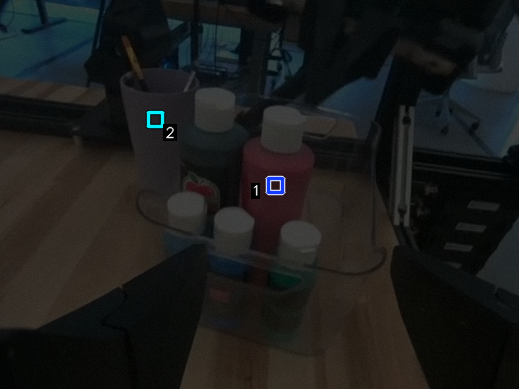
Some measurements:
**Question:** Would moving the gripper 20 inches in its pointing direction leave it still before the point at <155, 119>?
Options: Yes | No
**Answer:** No

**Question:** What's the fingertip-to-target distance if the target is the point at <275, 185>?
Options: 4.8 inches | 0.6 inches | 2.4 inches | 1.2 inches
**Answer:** 4.8 inches

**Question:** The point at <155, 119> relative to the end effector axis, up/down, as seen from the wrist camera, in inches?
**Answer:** 0.5 inches up

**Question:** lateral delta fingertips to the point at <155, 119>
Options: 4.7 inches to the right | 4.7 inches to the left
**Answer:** 4.7 inches to the left

